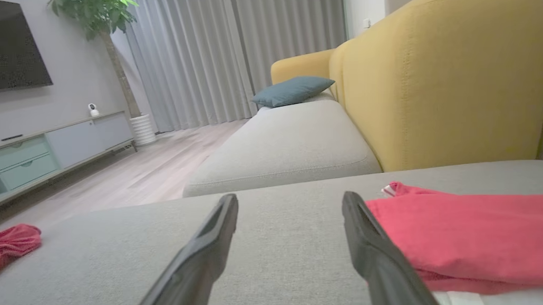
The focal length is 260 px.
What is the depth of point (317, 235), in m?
0.315
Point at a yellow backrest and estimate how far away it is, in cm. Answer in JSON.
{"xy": [446, 66], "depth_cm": 48.7}
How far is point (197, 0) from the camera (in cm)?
339.3
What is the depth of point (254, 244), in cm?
32.3
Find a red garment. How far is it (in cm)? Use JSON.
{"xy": [486, 244], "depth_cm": 21.0}
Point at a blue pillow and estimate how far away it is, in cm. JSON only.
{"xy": [287, 92], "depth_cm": 171.8}
